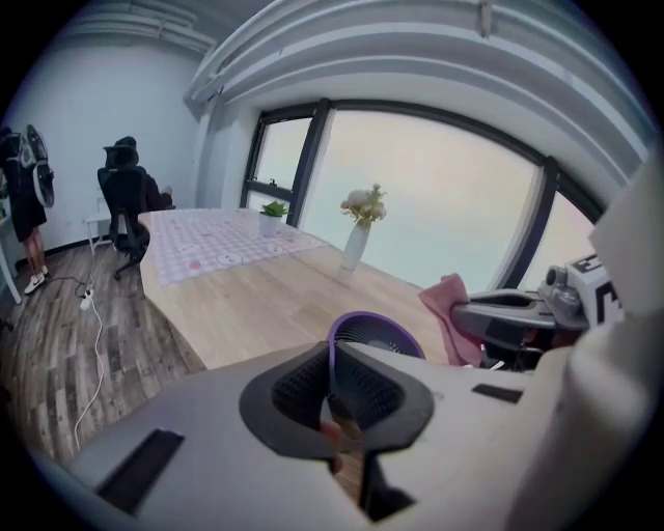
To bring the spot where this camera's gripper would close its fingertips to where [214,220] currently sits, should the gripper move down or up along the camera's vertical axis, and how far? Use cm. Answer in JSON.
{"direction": "up", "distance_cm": 29.0}

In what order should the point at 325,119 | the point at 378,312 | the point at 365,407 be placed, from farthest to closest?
1. the point at 325,119
2. the point at 378,312
3. the point at 365,407

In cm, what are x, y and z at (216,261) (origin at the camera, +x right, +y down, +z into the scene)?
(-34.1, -1.1, 40.2)

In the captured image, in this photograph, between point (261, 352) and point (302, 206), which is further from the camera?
point (302, 206)

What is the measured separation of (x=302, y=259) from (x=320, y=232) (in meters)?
0.827

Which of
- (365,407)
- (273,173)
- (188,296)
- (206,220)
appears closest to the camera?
(365,407)

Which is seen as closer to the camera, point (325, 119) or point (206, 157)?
point (325, 119)

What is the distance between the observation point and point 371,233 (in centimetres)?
111.6

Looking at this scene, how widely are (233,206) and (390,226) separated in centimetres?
185.0

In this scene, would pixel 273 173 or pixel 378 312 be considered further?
pixel 273 173

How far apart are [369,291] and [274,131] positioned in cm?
197.4

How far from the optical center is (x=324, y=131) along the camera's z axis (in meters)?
1.095

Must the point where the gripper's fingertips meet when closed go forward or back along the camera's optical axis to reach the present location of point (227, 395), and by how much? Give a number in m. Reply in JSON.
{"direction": "back", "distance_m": 0.070}

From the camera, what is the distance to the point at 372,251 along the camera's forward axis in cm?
113.7

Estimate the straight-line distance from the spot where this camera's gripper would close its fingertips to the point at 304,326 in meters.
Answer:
0.220

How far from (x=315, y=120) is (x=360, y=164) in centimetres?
57.2

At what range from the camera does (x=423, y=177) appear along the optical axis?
0.852 m

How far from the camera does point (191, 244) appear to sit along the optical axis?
17.18 inches

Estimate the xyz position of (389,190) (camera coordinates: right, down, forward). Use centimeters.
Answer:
(39.7, -52.1, 98.7)

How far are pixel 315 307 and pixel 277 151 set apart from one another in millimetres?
1783

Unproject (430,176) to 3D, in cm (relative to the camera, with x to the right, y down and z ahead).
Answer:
(62.7, -56.9, 83.0)

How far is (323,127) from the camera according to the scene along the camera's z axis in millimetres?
1071

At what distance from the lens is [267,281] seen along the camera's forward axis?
401mm

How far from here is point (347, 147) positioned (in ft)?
3.495

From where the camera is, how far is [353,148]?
104.5 cm

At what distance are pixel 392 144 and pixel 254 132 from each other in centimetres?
162.7

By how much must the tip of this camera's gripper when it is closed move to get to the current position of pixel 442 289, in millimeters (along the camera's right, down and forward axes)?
(112, -27, 39)
